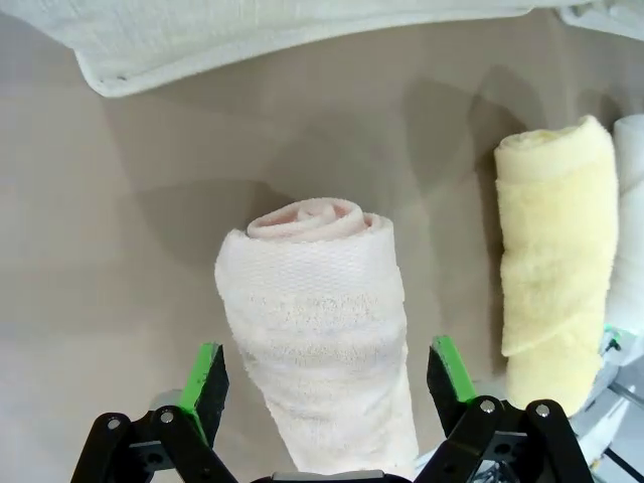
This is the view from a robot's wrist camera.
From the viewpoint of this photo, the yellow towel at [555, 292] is 7.4 in away.
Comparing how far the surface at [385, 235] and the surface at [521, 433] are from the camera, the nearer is the surface at [521, 433].
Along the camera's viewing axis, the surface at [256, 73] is 6.2 in out.
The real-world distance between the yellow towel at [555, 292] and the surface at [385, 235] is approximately 5.2 in.
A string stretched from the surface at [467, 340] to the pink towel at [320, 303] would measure 6.7 in.
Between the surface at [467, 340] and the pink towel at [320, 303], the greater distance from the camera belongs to the surface at [467, 340].
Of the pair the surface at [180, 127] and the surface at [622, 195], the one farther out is the surface at [622, 195].
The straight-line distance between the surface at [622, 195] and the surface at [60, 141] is 15.8 in.
